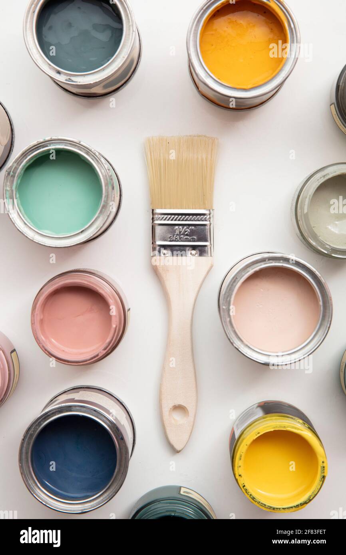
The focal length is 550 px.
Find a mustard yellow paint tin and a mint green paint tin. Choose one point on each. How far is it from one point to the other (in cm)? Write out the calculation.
Mustard yellow paint tin: at (277, 457), depth ≈ 32.2 cm
Mint green paint tin: at (61, 192), depth ≈ 32.2 cm
Gap across the image ≈ 19.9 cm
Depth gap = 32.2 - 32.2 = 0.0 cm
Straight-line distance = sqrt(gap across the image^2 + depth gap^2) = sqrt(19.9^2 + 0.0^2) = 19.9 cm
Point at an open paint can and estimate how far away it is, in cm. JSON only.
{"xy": [78, 450], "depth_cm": 32.0}
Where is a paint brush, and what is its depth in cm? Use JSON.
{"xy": [181, 262], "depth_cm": 33.4}
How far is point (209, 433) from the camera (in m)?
0.347
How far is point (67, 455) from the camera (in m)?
0.321
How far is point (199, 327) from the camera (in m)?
0.345
